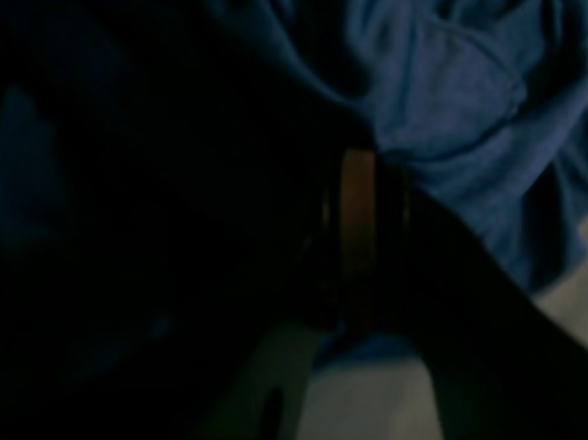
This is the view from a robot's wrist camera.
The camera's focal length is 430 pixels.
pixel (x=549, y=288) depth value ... 20.1cm.
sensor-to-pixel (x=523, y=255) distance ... 20.8cm.
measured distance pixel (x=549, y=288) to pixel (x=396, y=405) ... 9.6cm.
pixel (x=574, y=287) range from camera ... 20.0cm.
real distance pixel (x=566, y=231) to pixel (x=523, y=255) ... 2.6cm.
